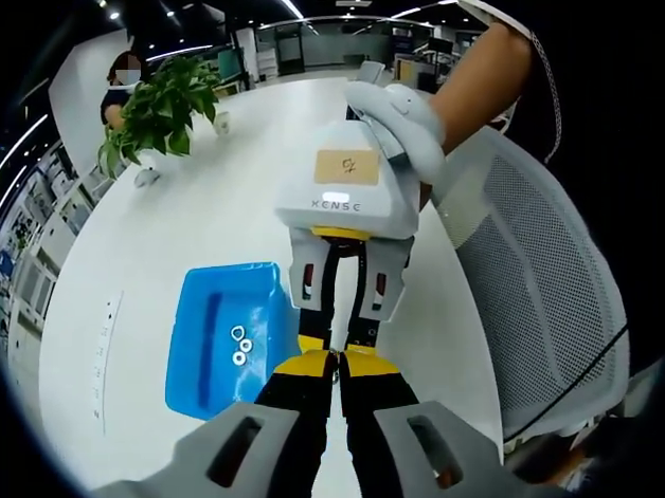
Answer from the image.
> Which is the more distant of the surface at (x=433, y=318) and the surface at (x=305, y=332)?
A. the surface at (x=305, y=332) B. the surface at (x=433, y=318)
B. the surface at (x=433, y=318)
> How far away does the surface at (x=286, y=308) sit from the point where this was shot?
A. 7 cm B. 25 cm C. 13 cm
B. 25 cm
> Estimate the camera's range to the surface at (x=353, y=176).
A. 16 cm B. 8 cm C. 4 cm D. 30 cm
B. 8 cm
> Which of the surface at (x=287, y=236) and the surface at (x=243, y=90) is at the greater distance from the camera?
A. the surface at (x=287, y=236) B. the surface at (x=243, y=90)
B. the surface at (x=243, y=90)
